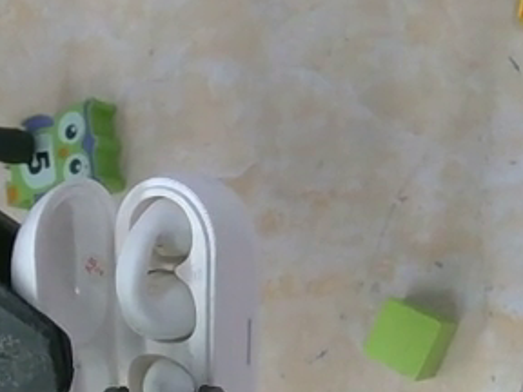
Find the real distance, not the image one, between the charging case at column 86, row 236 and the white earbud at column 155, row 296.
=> 17 millimeters
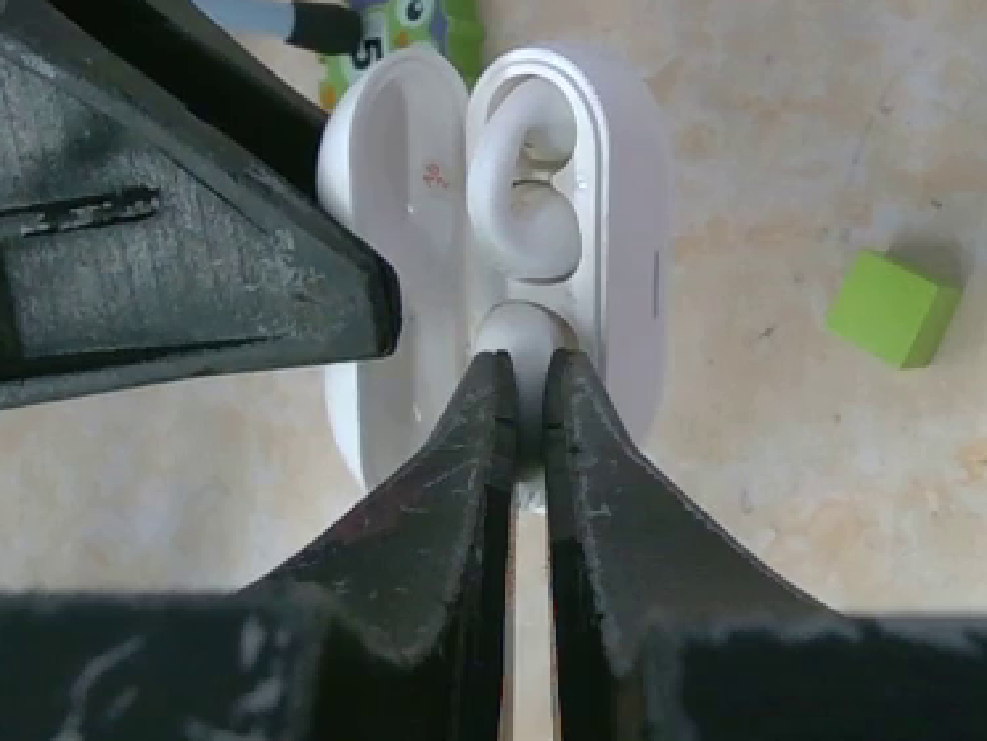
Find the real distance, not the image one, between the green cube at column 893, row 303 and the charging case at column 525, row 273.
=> 182 millimeters
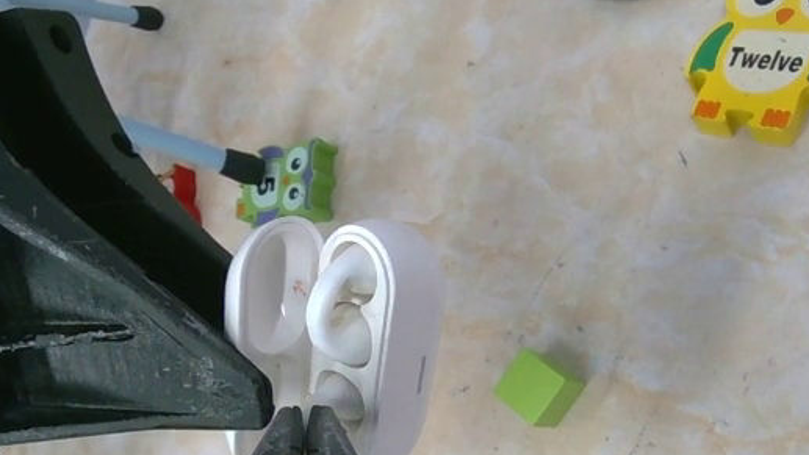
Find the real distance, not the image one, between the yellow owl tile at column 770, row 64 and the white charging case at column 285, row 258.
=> 226 millimeters
